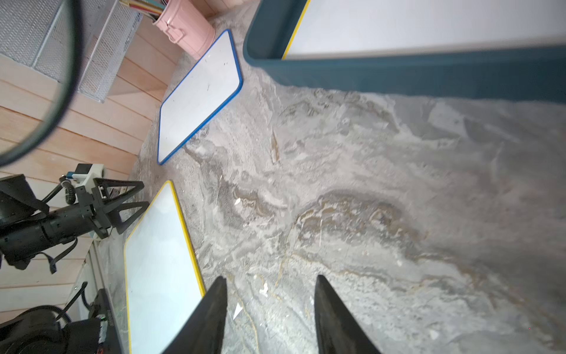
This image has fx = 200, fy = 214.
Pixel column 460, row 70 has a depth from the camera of 14.0 cm.
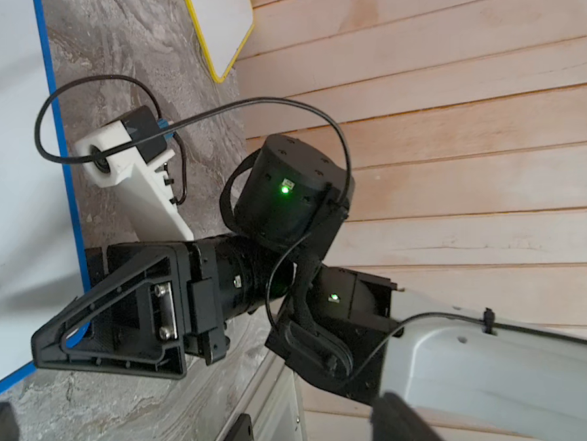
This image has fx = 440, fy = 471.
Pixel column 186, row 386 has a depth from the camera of 41.8 cm.
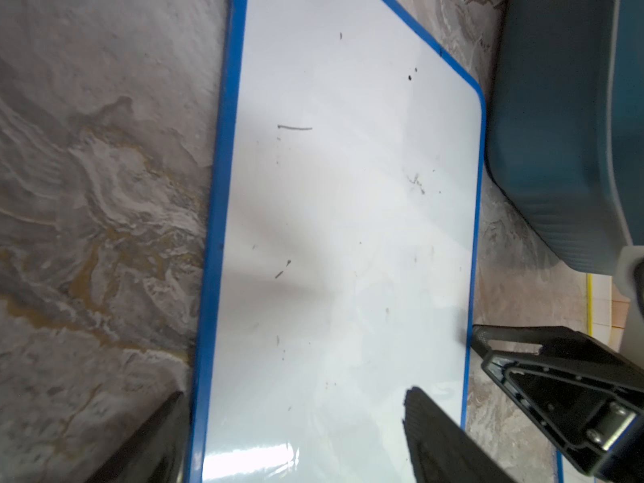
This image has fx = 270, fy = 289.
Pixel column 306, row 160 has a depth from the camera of 12.5 cm.
